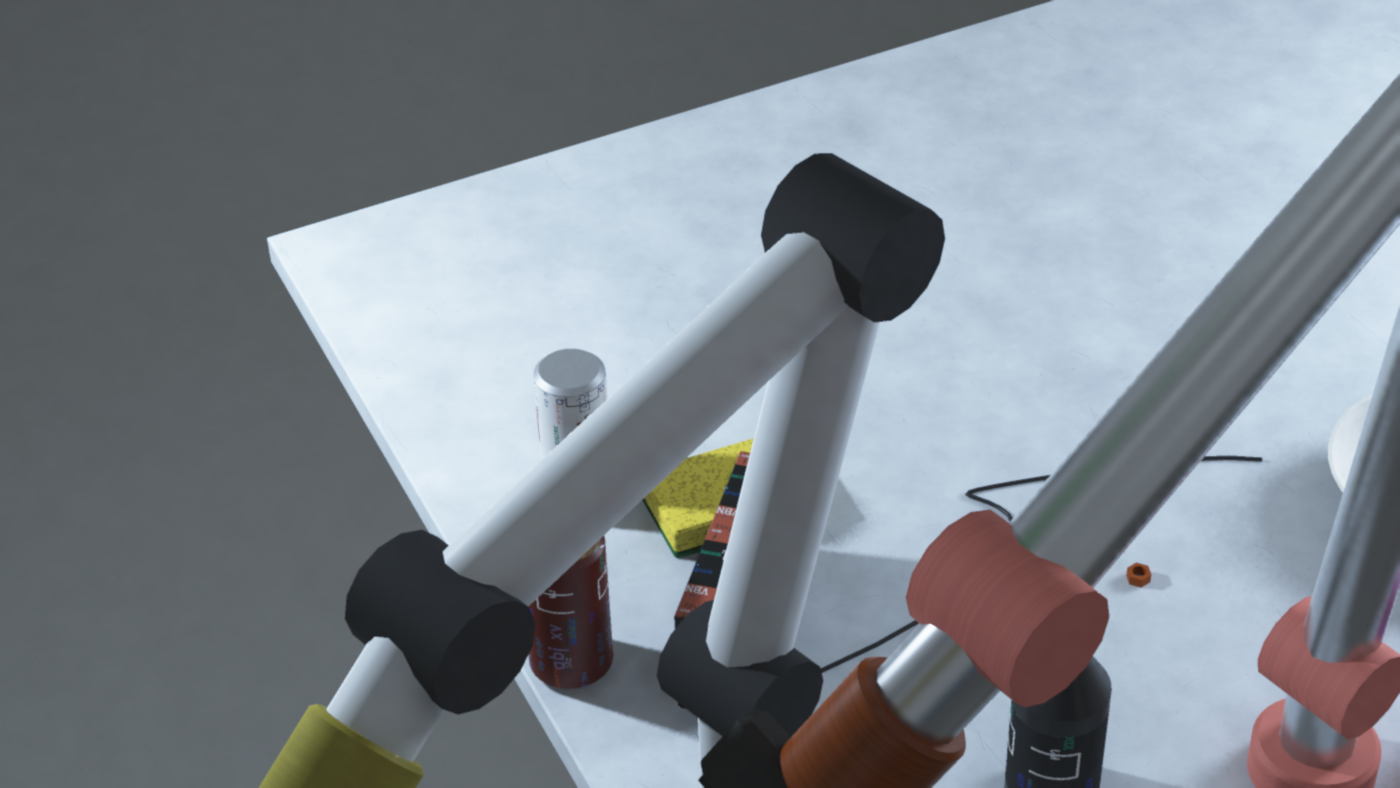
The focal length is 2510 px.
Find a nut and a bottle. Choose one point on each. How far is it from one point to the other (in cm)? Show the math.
Nut: pixel (1138, 579), depth ≈ 183.5 cm
Bottle: pixel (1061, 735), depth ≈ 161.2 cm
Difference in the image plane ≈ 12.2 cm
Depth difference = 183.5 − 161.2 = 22.3 cm
Distance = √(difference in the image plane² + depth difference²) = √(12.2² + 22.3²) = 25.4 cm
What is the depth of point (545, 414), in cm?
183.9
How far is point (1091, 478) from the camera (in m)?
1.188
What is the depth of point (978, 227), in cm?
216.6
